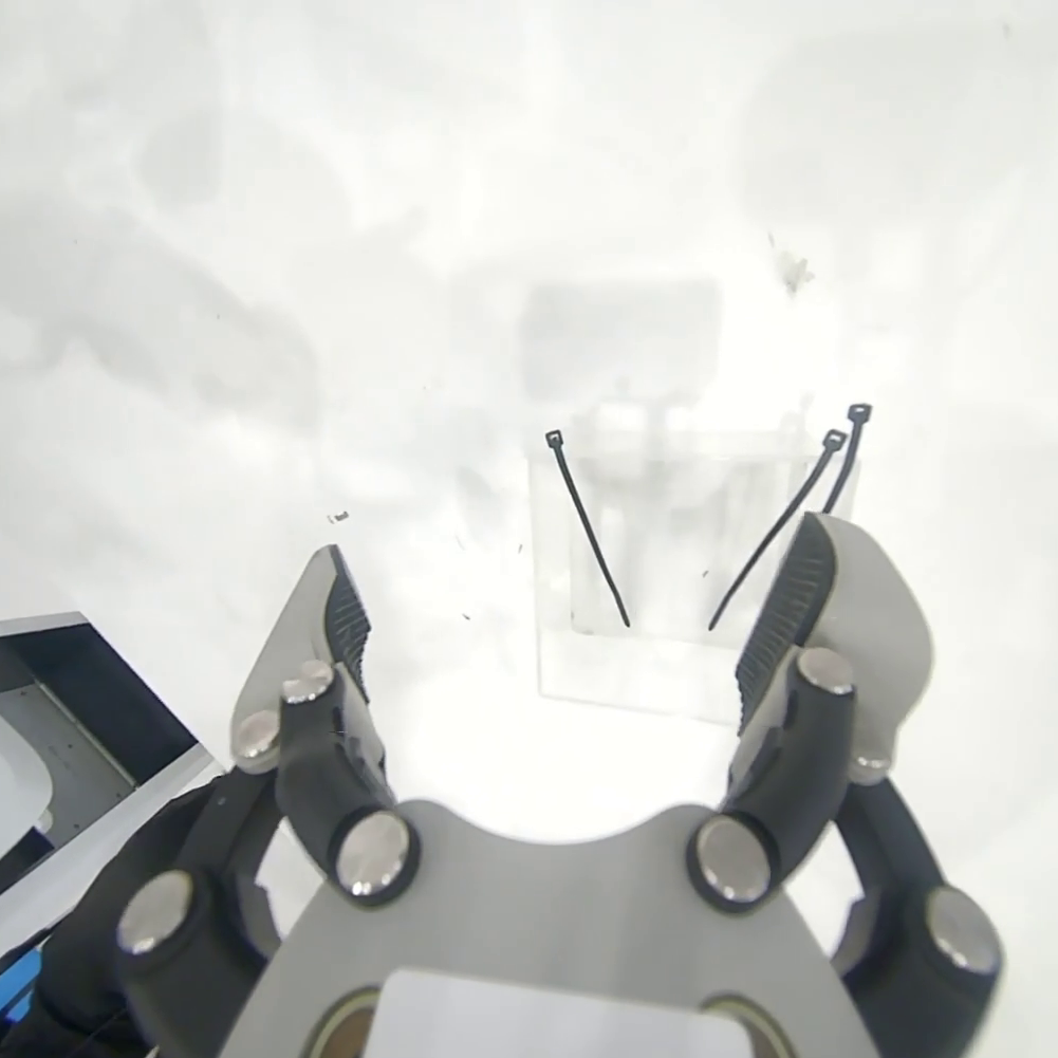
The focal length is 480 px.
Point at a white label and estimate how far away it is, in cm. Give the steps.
Location: (542, 1057)
Endpoints: (367, 1043), (753, 1043)
Size in pixels = 753 − 367 = 386 px
Physical size ≈ 3.8 cm
Depth = focal length × physical size ÷ size in pixels = 480 × 3.8 ÷ 386 = 4.7 cm
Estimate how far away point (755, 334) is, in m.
0.16
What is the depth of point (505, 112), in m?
0.15
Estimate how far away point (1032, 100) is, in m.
0.12
